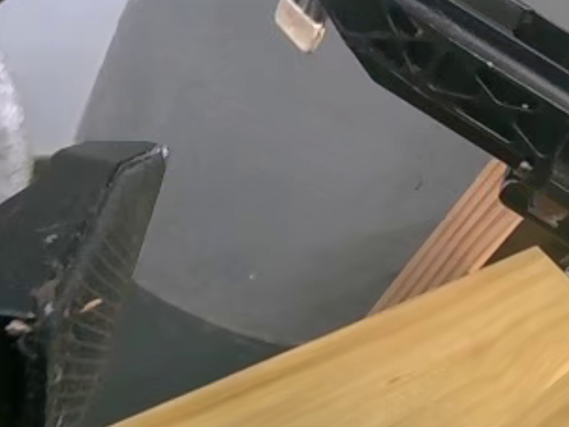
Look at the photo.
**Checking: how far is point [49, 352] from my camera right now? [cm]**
6.6

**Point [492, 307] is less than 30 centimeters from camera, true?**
No

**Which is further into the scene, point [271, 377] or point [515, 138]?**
point [271, 377]

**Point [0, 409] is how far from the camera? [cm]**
6.9

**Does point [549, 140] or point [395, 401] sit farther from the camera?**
point [395, 401]

